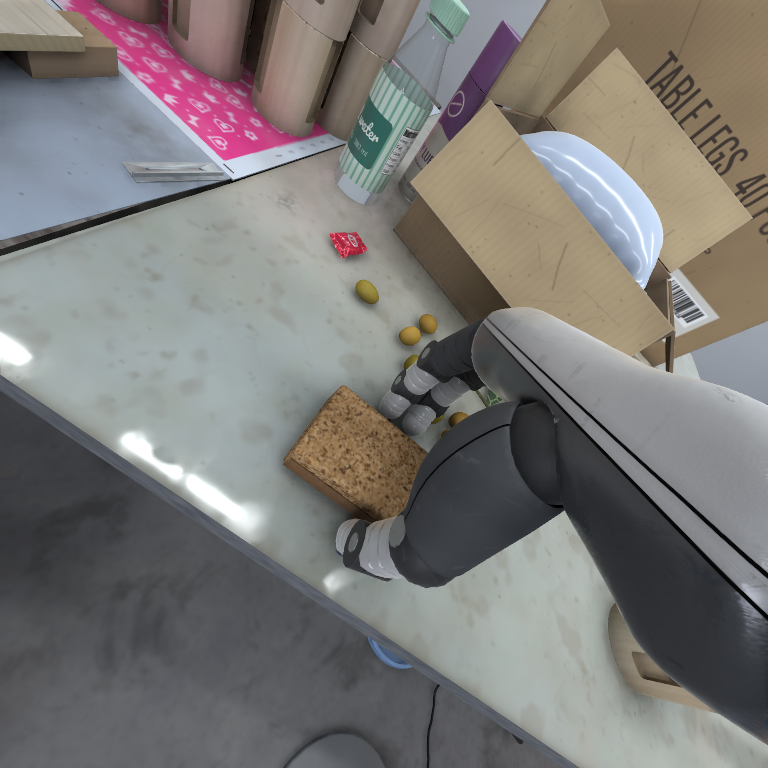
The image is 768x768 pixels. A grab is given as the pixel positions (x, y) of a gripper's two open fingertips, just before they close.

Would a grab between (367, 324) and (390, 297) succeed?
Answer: No

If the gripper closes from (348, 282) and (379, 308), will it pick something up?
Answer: Yes

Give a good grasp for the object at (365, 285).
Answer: [[350, 280], [376, 311]]

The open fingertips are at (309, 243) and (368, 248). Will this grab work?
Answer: No

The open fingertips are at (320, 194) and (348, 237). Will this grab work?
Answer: No

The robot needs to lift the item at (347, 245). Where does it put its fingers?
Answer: [[333, 224], [360, 270]]

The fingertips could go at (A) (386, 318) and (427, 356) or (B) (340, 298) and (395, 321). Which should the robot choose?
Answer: A

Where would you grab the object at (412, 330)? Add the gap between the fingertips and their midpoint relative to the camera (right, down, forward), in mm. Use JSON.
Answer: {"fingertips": [[379, 319], [430, 358]], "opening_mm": 65, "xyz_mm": [21, -44, 323]}

